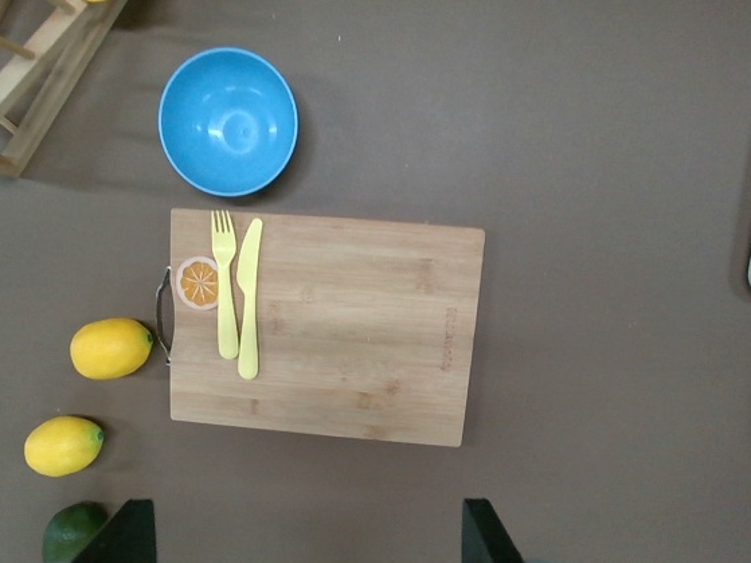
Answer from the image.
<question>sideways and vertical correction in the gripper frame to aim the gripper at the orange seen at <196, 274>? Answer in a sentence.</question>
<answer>You'd move 5.7 inches left and 2.7 inches up.</answer>
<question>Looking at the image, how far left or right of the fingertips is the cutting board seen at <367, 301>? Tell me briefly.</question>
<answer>Maybe 1.4 inches right.</answer>
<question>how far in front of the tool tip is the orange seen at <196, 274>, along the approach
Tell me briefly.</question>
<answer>Close to 15.5 inches.</answer>
